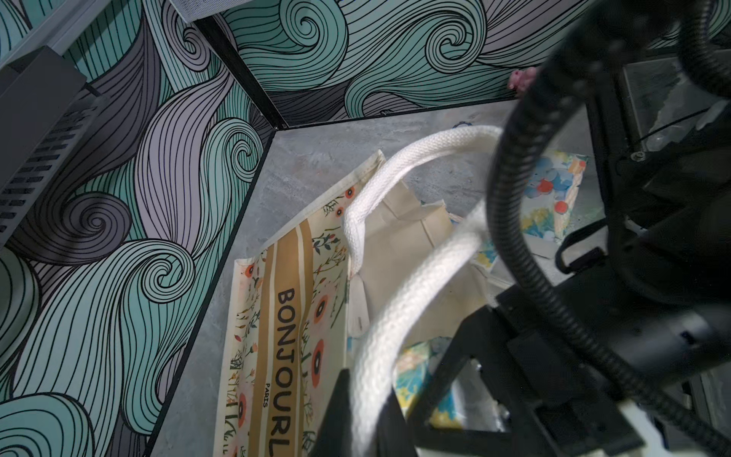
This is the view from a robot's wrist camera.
[request] Estimate depth: the spot at column 364, row 30. Answer in cm.
[reply] Approximately 52.6 cm.
[request] please estimate depth for the spot at column 599, row 409
Answer in cm.
[reply] Approximately 10.3 cm.
[request] Distance from the spot at column 158, row 151 to the spot at column 291, row 192, in cm?
[reply] Approximately 26.4 cm.
[request] What's the distance to the spot at column 651, row 131 from the camera position, in cm?
[reply] Approximately 39.9 cm.
[request] Compared with the spot at column 241, row 363, is the spot at column 158, row 151 closer to the camera? Reply YES or NO.
[reply] NO.
[request] Is the spot at column 222, row 329 more in the foreground than the spot at column 291, row 192? Reply YES or NO.
[reply] YES.
